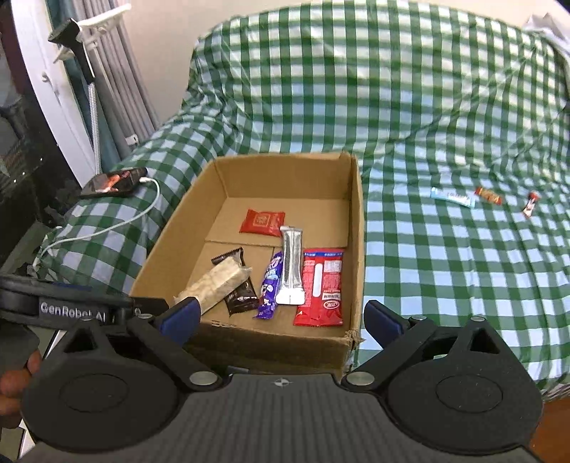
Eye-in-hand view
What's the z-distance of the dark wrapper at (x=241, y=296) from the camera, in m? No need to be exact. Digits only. 0.37
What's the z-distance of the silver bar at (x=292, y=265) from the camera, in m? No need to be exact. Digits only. 0.40
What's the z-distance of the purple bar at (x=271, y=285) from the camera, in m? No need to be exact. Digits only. 0.37
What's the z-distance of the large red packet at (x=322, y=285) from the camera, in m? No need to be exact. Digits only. 0.37
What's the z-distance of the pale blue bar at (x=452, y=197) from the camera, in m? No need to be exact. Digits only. 0.49
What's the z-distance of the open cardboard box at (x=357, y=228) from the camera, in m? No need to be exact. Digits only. 0.33
